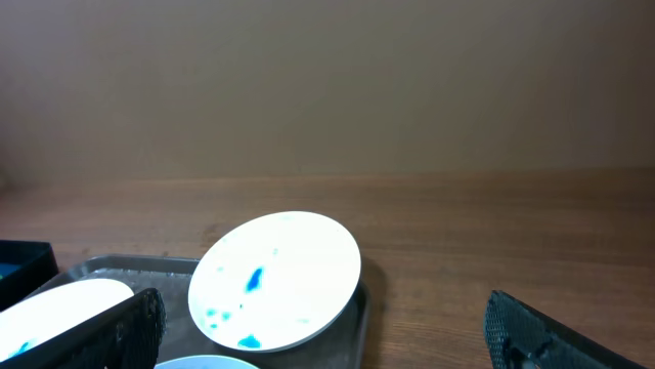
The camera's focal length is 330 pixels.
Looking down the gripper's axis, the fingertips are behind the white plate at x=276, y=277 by 219 mm.
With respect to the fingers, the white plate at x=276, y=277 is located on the left.
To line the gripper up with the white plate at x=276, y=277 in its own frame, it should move 54 mm left and 176 mm down.
